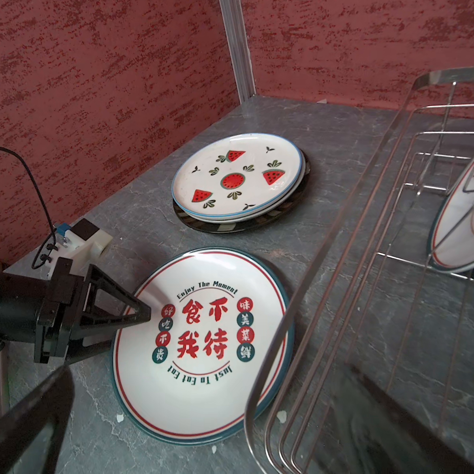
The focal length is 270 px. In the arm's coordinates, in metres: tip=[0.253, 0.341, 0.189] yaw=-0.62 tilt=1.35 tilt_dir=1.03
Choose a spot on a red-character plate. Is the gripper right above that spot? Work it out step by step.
Red-character plate: at (187, 359)
Spot straight below the gripper: (239, 436)
Gap right in the image: about -0.067 m
Gap up in the image: about 0.092 m
Image right, in the arm's axes = (cos(yaw), sin(yaw)) = (cos(-0.62), sin(-0.62)) = (0.814, -0.581)
Image up, in the arm's axes = (-sin(yaw), cos(yaw)) = (0.581, 0.814)
Move = gap right * image right + gap up * image up = -0.067 * (0.814, -0.581) + 0.092 * (0.581, 0.814) = (-0.001, 0.114) m
Target = tip + move = (0.253, 0.341) + (-0.001, 0.114) = (0.252, 0.455) m
Length of the move = sqrt((-0.001)^2 + 0.114^2) = 0.114 m
Lined up (within 0.02 m)? 0.114 >= 0.02, so no
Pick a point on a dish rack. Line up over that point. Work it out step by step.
Dish rack: at (471, 352)
Spot straight below the gripper: (239, 436)
Gap right in the image: about 0.174 m
Gap up in the image: about 0.061 m
Image right, in the arm's axes = (cos(yaw), sin(yaw)) = (cos(-0.62), sin(-0.62)) = (0.814, -0.581)
Image up, in the arm's axes = (-sin(yaw), cos(yaw)) = (0.581, 0.814)
Move = gap right * image right + gap up * image up = 0.174 * (0.814, -0.581) + 0.061 * (0.581, 0.814) = (0.177, -0.051) m
Target = tip + move = (0.253, 0.341) + (0.177, -0.051) = (0.430, 0.290) m
Length of the move = sqrt(0.177^2 + (-0.051)^2) = 0.184 m
Lined up before the move (within 0.02 m)? 0.184 >= 0.02, so no
